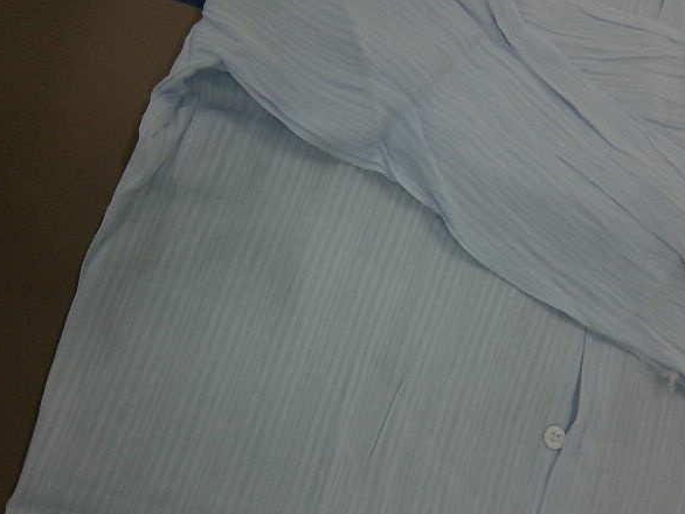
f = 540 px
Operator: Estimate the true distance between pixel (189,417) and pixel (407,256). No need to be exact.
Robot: About 14 centimeters.
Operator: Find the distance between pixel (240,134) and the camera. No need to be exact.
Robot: About 29 centimeters.
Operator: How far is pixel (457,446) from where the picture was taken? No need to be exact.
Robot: About 29 centimeters.
